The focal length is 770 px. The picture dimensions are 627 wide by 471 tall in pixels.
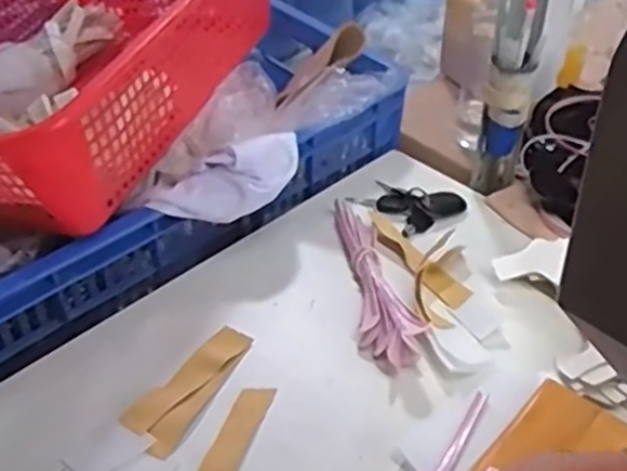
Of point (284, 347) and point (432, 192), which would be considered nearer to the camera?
point (284, 347)

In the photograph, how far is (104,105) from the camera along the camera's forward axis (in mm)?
581

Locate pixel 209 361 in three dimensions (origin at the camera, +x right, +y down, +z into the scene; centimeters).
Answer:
(-8.2, 9.9, 60.9)

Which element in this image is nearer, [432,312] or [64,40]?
[432,312]

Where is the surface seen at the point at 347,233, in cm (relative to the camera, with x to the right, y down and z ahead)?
(3.2, -0.2, 71.8)

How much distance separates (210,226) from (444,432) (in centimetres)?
31.2

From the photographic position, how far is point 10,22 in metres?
0.859

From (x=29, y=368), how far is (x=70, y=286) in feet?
0.260

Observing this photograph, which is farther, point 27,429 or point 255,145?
point 255,145

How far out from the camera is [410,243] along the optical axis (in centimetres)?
73.0

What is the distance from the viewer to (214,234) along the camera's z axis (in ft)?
2.467

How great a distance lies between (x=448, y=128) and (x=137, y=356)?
1.512 feet

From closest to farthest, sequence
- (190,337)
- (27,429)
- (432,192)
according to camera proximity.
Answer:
1. (27,429)
2. (190,337)
3. (432,192)

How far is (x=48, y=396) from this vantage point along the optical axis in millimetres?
587

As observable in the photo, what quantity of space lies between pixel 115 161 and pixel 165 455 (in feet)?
0.765

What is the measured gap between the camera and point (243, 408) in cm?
57.9

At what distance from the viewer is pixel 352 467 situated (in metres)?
0.543

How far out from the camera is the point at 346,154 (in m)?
0.848

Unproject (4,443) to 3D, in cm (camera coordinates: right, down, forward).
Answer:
(-21.6, 14.7, 55.6)

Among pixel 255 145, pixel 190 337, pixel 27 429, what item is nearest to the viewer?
pixel 27 429

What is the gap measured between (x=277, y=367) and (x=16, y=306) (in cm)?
20.3

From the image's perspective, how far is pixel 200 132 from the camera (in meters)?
0.737

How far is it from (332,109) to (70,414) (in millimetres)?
366
